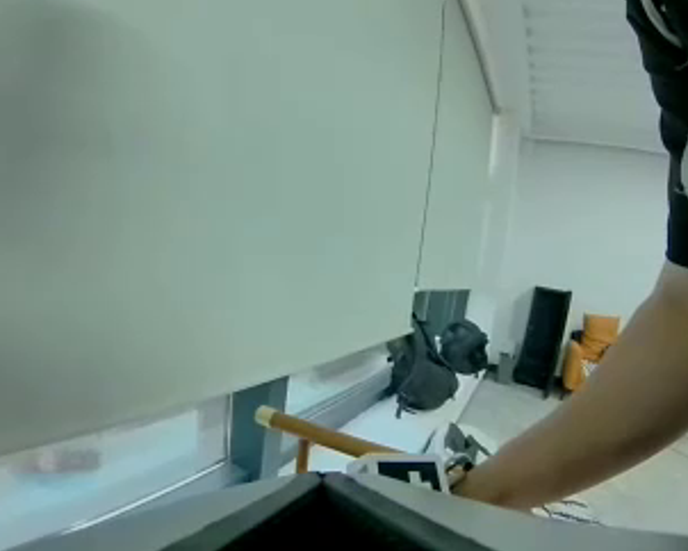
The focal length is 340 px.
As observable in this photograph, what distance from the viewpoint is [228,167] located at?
54.1 cm

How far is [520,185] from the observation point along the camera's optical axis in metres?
3.756

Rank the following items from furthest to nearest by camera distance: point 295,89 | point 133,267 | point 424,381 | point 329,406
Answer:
point 424,381
point 329,406
point 295,89
point 133,267

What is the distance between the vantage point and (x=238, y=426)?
2.653 feet

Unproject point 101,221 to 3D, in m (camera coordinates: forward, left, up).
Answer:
(0.371, 0.302, 0.074)

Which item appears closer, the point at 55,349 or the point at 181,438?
the point at 55,349

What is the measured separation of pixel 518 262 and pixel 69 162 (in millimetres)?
4061

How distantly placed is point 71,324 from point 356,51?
2.959ft

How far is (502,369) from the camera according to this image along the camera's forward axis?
134.66 inches

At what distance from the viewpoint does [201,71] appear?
18.34 inches

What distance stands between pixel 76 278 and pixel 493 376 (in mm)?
3764

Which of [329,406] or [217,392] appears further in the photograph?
[329,406]

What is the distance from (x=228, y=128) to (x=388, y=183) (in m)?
0.648

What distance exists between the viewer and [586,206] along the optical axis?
11.769 ft

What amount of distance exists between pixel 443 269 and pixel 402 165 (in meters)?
0.809

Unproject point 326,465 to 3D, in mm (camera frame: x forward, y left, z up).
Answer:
(944, 46, -578)

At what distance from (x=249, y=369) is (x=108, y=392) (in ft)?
0.922

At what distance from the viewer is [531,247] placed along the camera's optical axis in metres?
3.675

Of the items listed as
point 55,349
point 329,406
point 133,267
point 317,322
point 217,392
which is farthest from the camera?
point 329,406

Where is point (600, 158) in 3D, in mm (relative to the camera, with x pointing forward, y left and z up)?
(3576, -3060, 1448)

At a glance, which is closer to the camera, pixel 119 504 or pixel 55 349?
pixel 55 349

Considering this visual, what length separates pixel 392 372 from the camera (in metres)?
1.555

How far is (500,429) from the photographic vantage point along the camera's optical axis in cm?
213.1
